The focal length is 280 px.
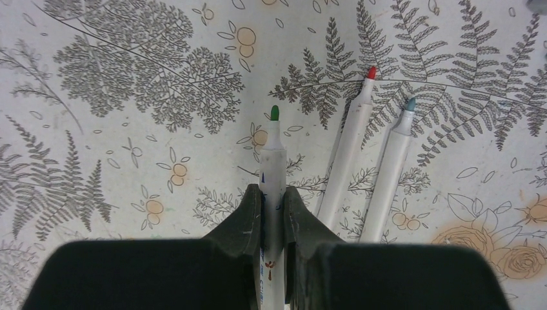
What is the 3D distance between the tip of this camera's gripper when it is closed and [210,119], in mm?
65

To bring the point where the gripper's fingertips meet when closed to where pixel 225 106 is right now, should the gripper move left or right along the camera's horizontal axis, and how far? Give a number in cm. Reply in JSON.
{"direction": "left", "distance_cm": 3.1}

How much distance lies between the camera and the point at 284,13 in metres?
0.154

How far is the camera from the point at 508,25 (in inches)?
5.71

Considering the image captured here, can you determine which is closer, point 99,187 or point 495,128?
point 495,128

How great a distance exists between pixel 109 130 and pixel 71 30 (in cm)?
6.3

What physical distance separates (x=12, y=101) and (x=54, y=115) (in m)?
0.030

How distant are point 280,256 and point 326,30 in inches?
4.79

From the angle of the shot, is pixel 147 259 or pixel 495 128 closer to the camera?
pixel 147 259

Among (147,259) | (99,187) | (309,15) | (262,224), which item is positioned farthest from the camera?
(99,187)

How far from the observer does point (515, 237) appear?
0.179 m

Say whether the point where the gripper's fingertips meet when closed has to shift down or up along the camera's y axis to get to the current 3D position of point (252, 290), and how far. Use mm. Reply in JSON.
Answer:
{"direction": "down", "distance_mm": 19}

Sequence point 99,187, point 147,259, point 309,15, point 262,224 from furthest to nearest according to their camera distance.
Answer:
point 99,187 → point 309,15 → point 262,224 → point 147,259

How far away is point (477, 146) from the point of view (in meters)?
0.165

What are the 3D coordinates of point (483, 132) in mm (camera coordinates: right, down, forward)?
(122, -15, 162)

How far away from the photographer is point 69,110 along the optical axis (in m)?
0.184

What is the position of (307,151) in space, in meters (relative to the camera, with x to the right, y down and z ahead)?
(0.020, -0.004, 0.176)

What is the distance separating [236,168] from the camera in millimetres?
184

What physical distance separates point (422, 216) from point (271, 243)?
114 millimetres

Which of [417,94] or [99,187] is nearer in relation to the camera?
[417,94]

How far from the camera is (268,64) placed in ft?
0.534

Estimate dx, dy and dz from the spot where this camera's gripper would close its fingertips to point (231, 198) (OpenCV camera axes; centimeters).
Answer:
(-3.0, 0.9, 4.2)

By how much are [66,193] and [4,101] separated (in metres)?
0.072

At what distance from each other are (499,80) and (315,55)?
10.3 cm

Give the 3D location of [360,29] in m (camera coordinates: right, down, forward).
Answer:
(0.046, -0.071, 0.153)

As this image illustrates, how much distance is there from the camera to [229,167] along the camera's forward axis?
0.185 meters

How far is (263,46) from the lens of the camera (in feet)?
0.525
